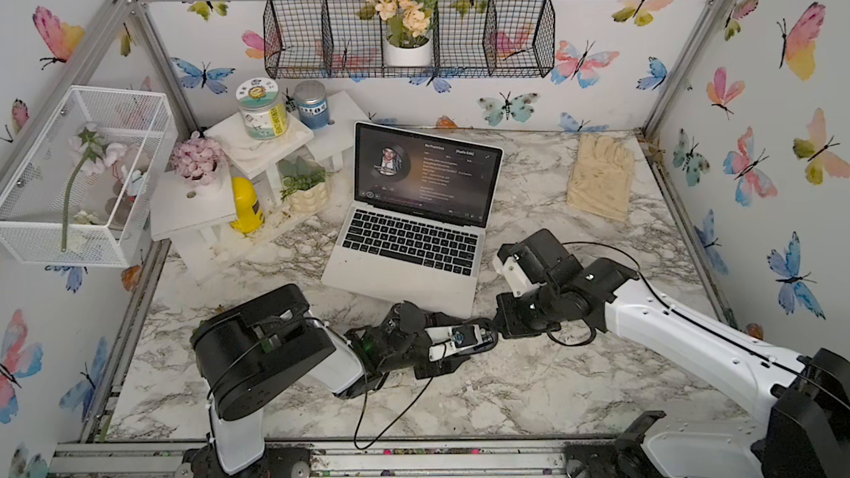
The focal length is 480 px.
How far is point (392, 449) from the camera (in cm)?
78.1
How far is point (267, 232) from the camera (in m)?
1.034
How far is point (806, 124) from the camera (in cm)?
78.3
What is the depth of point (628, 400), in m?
0.826
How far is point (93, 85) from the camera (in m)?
0.798
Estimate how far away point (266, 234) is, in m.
1.028
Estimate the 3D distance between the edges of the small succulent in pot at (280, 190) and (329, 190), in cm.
10.7
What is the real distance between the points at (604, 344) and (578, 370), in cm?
7.7
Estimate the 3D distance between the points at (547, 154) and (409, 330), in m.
0.664
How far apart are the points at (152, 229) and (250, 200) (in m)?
0.182
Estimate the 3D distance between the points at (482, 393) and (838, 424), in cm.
48.9
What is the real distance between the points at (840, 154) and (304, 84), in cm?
91.9
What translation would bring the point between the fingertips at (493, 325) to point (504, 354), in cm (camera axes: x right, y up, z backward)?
3.0, -6.9, -5.2
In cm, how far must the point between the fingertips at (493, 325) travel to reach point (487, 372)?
9.8
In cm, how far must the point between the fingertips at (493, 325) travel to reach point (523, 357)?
11.0
